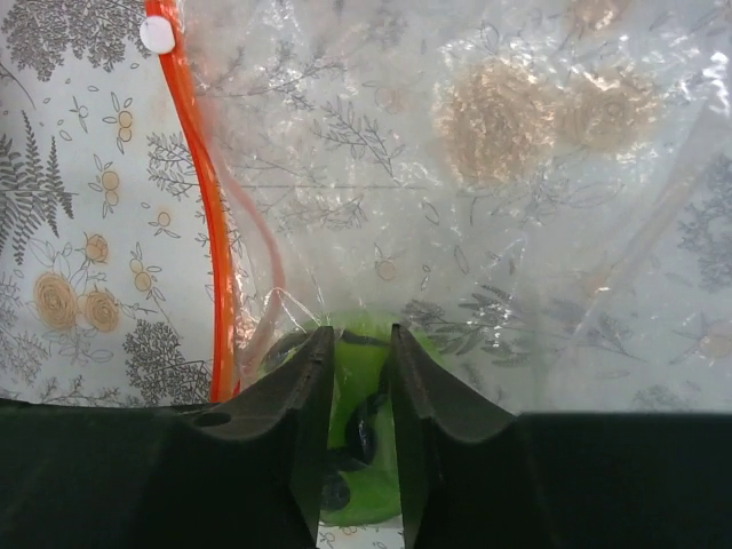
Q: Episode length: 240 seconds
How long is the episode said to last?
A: The episode lasts 240 seconds.
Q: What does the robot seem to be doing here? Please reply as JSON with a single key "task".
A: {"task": "handling a clear plastic zip bag, possibly to put a green and dark item in it or take it out"}
Q: Find the depth of the spot near (364,390). Give it in inches. Leave out the unit.
A: 6
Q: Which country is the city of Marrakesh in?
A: Morocco
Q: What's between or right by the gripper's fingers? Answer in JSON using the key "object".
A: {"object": "a green item with dark markings, next to clear plastic"}
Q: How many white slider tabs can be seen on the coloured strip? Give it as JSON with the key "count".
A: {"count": 1}
